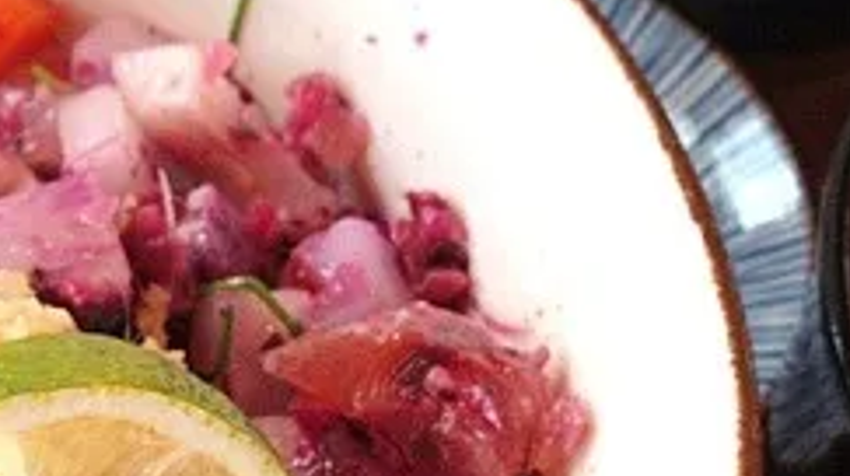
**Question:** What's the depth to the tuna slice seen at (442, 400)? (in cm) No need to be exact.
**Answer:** 32 cm.

